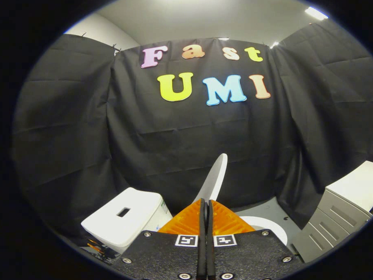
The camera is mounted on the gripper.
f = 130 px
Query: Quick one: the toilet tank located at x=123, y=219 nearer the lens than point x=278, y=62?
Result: Yes
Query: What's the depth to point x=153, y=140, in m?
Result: That's 1.042 meters.
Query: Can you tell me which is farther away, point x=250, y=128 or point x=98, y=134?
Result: Point x=250, y=128 is further away.
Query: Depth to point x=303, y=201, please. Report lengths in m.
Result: I'd say 0.624 meters.
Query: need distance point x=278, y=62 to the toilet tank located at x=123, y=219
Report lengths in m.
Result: It's about 1.694 meters.
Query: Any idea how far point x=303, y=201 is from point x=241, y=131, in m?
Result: 0.906 meters
